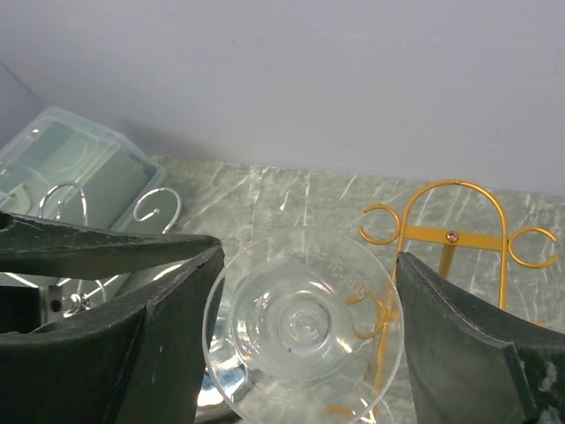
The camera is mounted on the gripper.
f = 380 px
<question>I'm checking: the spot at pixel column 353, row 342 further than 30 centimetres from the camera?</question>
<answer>no</answer>
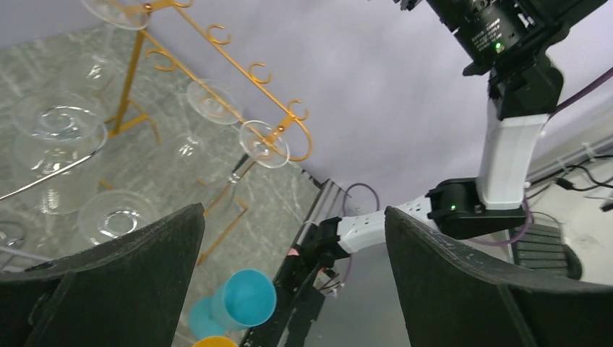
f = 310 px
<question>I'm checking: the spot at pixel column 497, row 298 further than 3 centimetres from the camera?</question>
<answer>yes</answer>
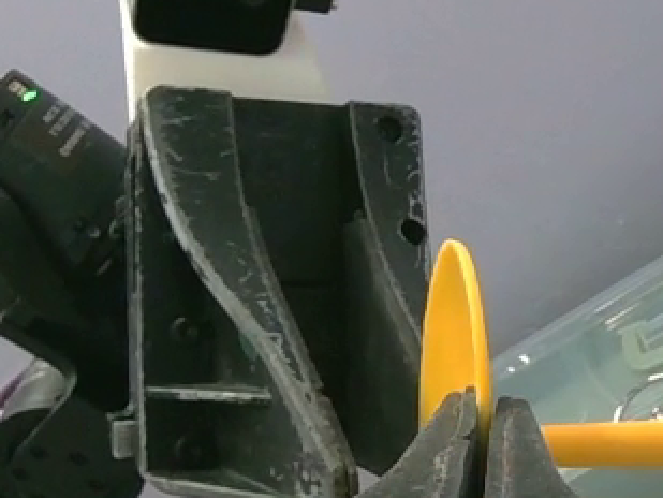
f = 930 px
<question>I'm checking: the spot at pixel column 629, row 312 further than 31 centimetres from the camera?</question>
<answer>yes</answer>
